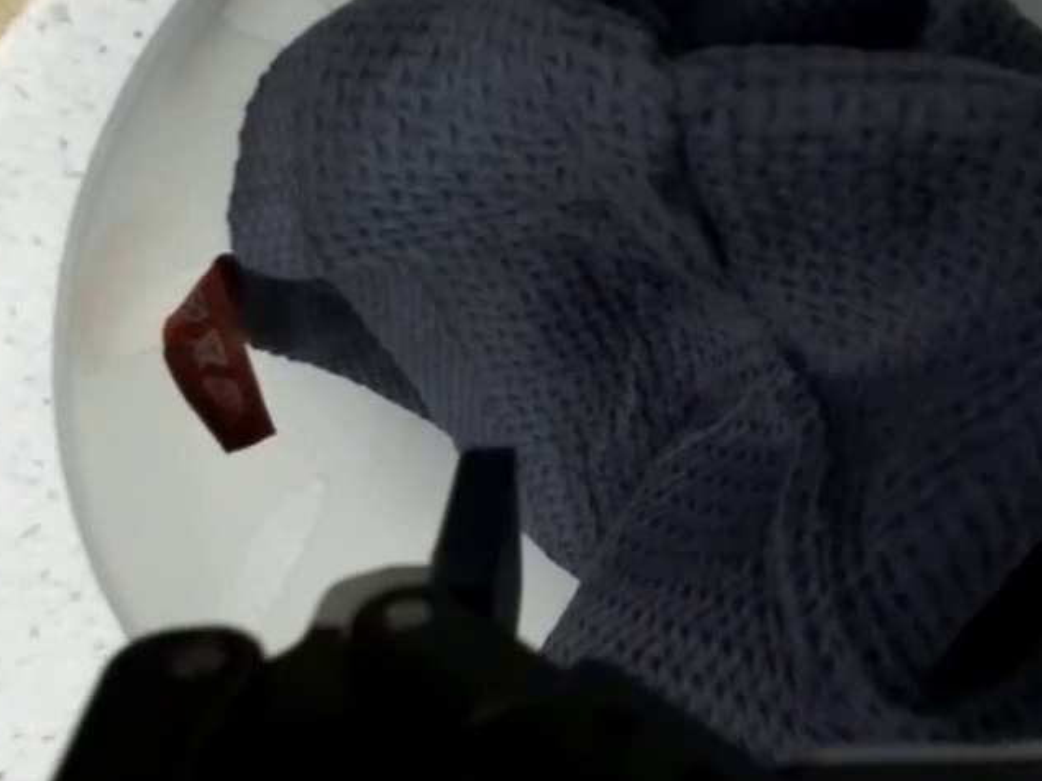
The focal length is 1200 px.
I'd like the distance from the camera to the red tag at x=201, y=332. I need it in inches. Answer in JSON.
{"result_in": 8.1}
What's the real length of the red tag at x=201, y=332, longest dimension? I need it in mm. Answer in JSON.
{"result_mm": 29}
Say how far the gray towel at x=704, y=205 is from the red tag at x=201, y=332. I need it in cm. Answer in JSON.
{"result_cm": 9.2}
